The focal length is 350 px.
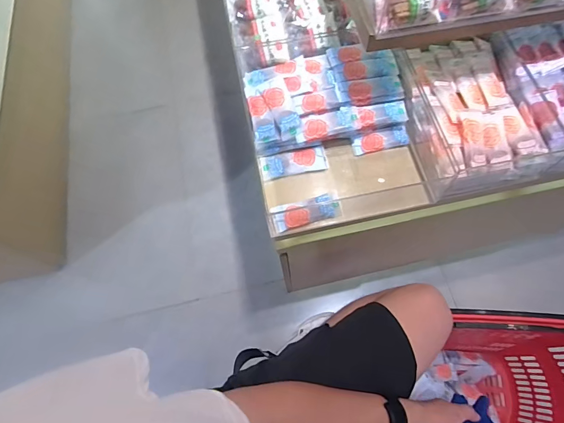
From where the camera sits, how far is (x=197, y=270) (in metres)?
1.155

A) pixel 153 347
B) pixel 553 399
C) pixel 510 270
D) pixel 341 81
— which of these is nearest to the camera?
pixel 341 81

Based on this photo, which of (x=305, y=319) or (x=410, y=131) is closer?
(x=410, y=131)

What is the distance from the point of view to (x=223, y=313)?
3.646 feet

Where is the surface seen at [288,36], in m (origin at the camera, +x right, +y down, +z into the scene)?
(0.013, -0.338, 0.688)

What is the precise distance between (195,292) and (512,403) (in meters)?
0.991

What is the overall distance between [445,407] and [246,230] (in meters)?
0.802

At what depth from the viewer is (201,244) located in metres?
1.195

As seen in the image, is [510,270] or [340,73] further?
[510,270]

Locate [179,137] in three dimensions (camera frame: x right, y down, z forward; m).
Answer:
(-0.384, -0.279, 1.373)

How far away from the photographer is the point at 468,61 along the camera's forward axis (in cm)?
63.2

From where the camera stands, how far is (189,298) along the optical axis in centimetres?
112.7

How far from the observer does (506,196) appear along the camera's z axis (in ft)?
2.163

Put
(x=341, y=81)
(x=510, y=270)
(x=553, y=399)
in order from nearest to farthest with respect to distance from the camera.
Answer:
(x=341, y=81) < (x=553, y=399) < (x=510, y=270)

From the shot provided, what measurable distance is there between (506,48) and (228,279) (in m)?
0.932

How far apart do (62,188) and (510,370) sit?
1.557 m

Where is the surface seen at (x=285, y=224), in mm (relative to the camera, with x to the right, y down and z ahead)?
(7, 21, 598)

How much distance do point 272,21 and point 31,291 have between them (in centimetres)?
108.4

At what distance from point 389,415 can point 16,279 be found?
48.03 inches

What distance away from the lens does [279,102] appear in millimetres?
633

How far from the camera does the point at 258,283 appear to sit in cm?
112.7

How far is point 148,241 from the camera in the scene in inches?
47.55

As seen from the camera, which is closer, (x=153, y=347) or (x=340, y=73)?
(x=340, y=73)
